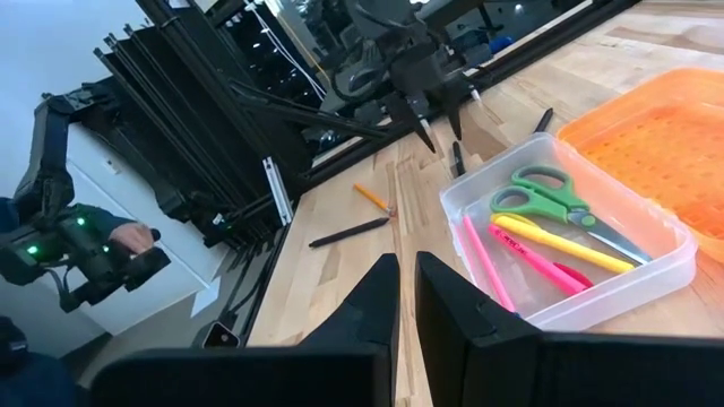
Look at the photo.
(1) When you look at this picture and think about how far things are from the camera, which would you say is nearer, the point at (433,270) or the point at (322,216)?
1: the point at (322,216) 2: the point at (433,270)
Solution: 2
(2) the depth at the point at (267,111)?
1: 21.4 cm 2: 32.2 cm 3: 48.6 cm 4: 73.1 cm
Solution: 4
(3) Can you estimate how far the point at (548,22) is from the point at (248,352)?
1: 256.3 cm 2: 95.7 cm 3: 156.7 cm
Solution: 2
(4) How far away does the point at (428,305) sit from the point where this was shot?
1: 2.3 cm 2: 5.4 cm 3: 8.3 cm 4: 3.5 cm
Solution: 3
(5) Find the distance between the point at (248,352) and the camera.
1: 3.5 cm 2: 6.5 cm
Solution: 1
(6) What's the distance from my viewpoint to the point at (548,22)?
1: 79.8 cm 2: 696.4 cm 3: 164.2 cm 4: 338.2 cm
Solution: 1
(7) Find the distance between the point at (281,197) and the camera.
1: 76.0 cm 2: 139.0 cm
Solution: 1
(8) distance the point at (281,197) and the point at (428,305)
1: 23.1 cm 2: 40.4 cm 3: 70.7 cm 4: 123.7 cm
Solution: 3
